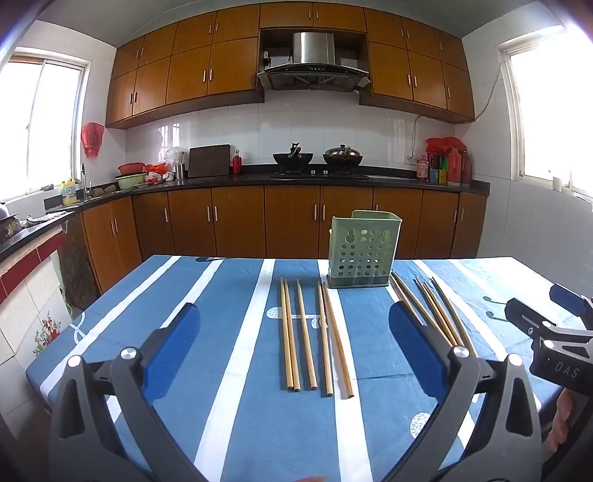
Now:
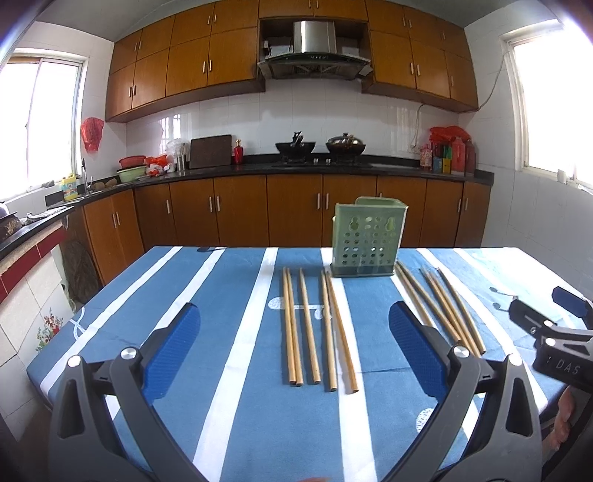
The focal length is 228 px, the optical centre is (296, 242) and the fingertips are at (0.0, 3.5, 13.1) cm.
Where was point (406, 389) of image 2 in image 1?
[401, 394]
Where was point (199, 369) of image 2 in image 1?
[200, 373]
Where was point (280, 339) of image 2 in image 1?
[277, 347]
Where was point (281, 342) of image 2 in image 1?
[279, 349]
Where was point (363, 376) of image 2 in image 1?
[358, 382]
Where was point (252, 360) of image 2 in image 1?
[251, 367]
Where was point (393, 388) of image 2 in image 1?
[388, 393]
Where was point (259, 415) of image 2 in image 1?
[258, 419]
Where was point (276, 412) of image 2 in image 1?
[275, 415]
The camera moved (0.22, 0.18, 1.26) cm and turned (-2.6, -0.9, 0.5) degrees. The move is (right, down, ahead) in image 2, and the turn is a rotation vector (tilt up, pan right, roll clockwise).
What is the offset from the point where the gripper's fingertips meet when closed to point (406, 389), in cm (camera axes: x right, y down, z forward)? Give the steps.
In image 1: (401, 394)
Lens distortion: too large to triangulate
Depth: about 19.1 cm
Right of the camera: about 12.2 cm
Down from the camera: about 16.3 cm
Offset = (right, down, depth) - fingertips = (12.2, 16.3, 19.1) - (0.0, 3.5, 13.1) = (12.2, 12.8, 6.0) cm
If I closed now, would that point be between the fingertips? no
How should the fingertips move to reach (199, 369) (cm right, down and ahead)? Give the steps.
In image 1: (200, 373)
Lens distortion: too large to triangulate
Depth: about 22.3 cm
Right of the camera: about -11.4 cm
Down from the camera: about 15.2 cm
Offset = (right, down, depth) - fingertips = (-11.4, 15.2, 22.3) - (0.0, 3.5, 13.1) = (-11.4, 11.7, 9.2) cm
If I closed now, would that point be between the fingertips? no
